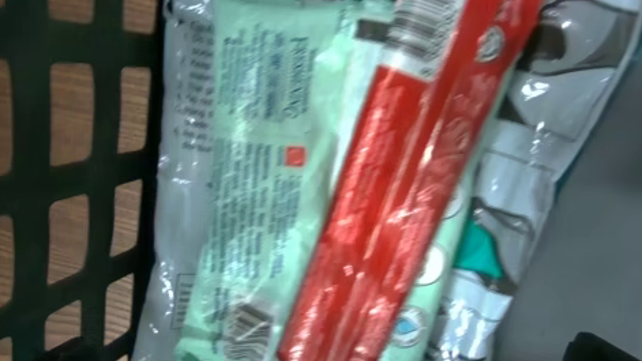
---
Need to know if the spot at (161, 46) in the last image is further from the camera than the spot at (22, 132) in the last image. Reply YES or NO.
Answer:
YES
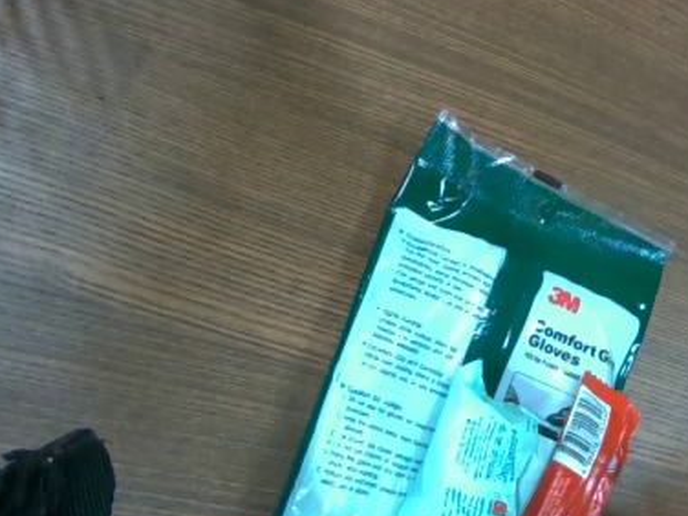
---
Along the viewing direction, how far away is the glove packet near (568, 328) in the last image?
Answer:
255mm
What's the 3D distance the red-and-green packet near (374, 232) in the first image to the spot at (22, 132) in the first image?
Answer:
91mm
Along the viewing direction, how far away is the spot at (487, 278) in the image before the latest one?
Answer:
127mm
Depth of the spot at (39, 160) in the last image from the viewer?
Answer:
238mm
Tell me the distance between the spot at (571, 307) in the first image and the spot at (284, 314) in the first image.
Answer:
98mm
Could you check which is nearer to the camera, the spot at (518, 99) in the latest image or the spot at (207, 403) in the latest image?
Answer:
The spot at (207, 403) in the latest image
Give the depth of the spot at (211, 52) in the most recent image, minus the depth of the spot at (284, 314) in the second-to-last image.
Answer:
129mm
